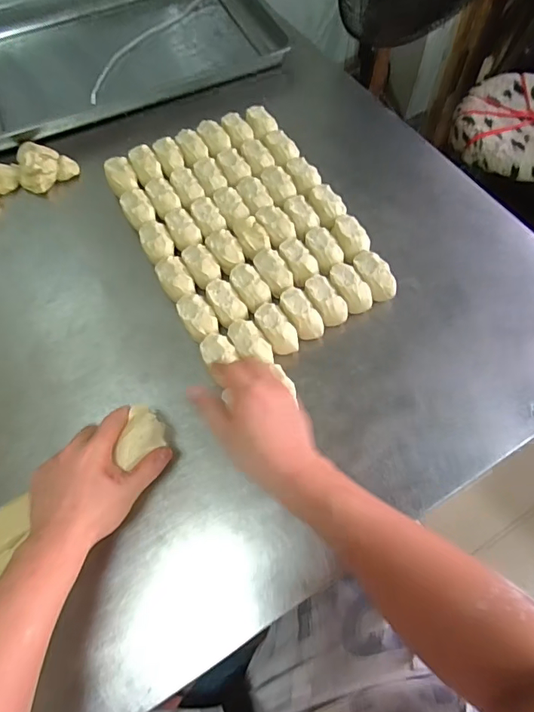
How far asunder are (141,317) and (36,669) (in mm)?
414

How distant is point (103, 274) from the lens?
0.69 metres

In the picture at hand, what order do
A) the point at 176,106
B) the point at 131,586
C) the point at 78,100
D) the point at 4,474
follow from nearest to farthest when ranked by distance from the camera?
the point at 131,586, the point at 4,474, the point at 176,106, the point at 78,100

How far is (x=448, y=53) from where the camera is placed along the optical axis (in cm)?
128.4

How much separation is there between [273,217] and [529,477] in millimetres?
971

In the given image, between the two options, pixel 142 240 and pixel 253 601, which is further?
pixel 142 240

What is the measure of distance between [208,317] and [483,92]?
0.93 meters

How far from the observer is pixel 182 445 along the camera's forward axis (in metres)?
0.56

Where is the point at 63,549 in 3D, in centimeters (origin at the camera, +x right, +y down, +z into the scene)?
(-18.3, 17.4, 41.0)

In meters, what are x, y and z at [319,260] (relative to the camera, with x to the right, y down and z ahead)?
(0.073, -0.134, 0.638)

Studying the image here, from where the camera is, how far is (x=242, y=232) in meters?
0.66

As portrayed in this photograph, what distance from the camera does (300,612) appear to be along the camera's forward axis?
543mm

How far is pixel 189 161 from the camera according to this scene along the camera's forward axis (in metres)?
0.74

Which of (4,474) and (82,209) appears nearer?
(4,474)

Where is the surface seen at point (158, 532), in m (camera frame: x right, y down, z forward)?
(-0.123, 0.199, 0.515)

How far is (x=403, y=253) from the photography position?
68.6cm

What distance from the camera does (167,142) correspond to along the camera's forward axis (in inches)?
29.33

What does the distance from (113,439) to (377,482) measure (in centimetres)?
30.4

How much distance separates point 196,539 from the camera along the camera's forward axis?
515 millimetres

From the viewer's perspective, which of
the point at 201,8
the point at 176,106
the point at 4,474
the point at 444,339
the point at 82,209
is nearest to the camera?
the point at 4,474

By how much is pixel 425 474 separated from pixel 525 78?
1.03 meters

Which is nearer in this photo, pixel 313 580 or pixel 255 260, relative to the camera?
pixel 313 580

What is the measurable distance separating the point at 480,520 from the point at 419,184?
0.75m
